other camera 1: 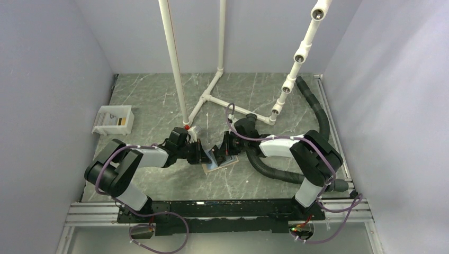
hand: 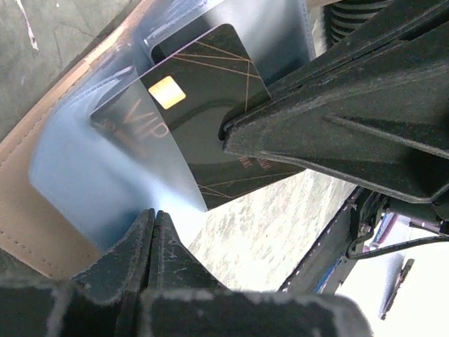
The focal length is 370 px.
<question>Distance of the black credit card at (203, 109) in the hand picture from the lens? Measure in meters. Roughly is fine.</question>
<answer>Roughly 0.13 m</answer>
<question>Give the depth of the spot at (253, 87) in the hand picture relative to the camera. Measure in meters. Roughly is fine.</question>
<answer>Roughly 0.13 m</answer>
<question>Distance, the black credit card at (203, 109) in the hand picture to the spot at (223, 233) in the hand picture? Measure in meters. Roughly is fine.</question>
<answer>Roughly 0.10 m</answer>
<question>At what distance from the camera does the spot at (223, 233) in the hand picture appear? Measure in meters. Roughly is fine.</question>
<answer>Roughly 0.21 m</answer>
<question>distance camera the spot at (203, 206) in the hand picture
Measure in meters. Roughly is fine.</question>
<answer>Roughly 0.17 m</answer>
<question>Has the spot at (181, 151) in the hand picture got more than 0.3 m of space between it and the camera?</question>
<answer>No</answer>
